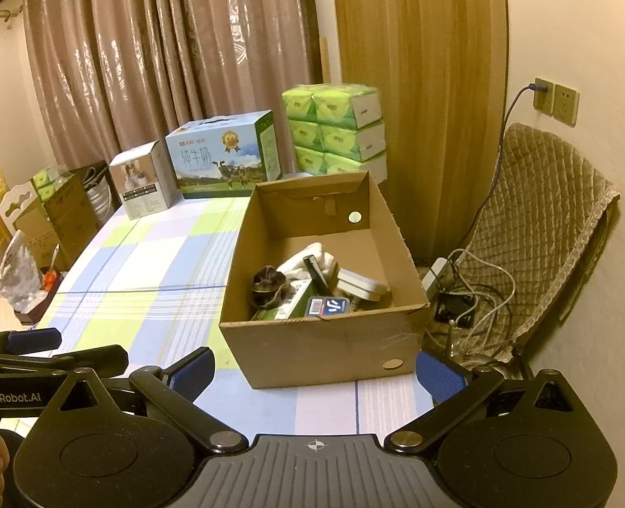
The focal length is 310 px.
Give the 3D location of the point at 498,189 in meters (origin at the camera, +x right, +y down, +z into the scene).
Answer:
(0.534, -0.196, 0.761)

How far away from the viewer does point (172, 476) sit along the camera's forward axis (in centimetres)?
4.0

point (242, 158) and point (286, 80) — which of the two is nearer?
point (242, 158)

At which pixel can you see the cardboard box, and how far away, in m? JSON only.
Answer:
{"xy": [316, 345], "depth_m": 0.310}

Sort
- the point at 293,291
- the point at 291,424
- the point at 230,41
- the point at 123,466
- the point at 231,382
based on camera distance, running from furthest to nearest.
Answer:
1. the point at 230,41
2. the point at 293,291
3. the point at 231,382
4. the point at 291,424
5. the point at 123,466

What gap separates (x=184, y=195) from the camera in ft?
2.738

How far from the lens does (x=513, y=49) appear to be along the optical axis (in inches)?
23.38

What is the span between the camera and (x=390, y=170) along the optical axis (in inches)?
33.95

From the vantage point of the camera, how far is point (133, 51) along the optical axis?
119.2cm

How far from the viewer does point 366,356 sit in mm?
326

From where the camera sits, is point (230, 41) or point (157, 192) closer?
point (157, 192)

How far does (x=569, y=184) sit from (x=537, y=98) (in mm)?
278

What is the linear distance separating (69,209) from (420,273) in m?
1.576

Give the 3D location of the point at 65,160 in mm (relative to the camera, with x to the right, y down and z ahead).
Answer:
(-1697, -683, 1545)

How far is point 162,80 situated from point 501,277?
1744 mm

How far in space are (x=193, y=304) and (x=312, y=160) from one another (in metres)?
0.509

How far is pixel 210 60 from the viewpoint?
1309mm

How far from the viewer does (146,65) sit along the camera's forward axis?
1260 millimetres
